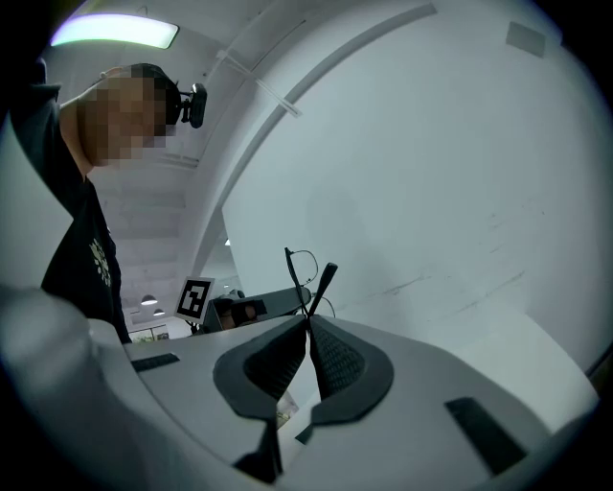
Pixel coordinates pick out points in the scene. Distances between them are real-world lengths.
distance pixel (x=281, y=220) to pixel (x=381, y=198) = 48.8 cm
camera-to-pixel (x=406, y=316) distance = 40.2 cm
distance camera to pixel (x=426, y=223) = 36.5 cm
distance camera to pixel (x=299, y=193) = 65.7 cm
